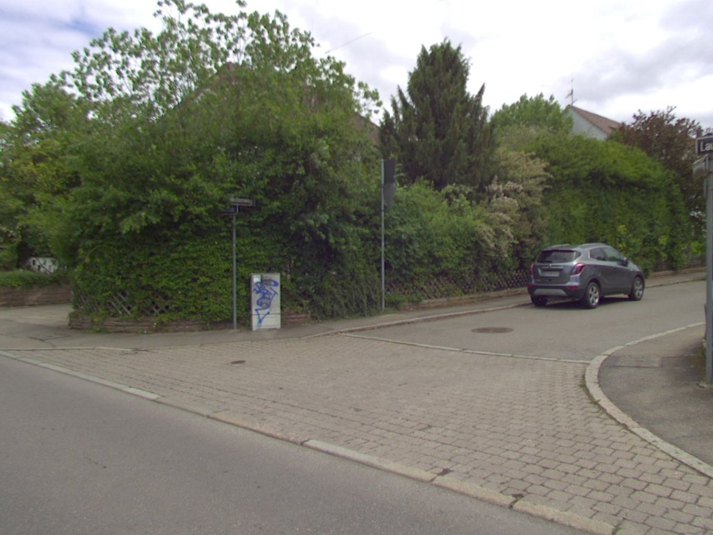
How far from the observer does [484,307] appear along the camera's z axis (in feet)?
51.8

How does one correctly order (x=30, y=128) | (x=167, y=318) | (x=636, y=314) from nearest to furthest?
(x=167, y=318) → (x=636, y=314) → (x=30, y=128)

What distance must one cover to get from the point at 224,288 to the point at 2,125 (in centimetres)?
1748

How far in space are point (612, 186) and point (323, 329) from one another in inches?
596

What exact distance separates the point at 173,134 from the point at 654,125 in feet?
78.1

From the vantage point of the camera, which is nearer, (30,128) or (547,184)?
(547,184)

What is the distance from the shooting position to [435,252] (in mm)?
15722

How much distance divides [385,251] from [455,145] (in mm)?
5033

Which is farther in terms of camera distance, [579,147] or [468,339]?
[579,147]

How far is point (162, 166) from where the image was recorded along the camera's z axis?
12.5m

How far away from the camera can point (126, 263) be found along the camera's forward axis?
12.8m

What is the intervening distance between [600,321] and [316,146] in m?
7.12

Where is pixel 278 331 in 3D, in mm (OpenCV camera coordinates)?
(-1616, 1314, 12459)

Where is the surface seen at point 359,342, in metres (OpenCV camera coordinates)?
(0.07, 1.38, 11.17)

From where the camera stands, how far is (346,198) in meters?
14.2

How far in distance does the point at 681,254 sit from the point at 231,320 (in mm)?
21636

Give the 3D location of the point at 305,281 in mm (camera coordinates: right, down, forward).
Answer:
(-1117, 301, 13069)

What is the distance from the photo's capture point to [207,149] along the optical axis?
12.3 meters

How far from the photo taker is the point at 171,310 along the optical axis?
1262cm

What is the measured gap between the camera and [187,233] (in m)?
12.4

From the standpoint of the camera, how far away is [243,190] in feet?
40.6

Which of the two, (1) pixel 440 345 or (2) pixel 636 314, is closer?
(1) pixel 440 345

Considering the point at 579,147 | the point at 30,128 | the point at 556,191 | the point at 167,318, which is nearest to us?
the point at 167,318
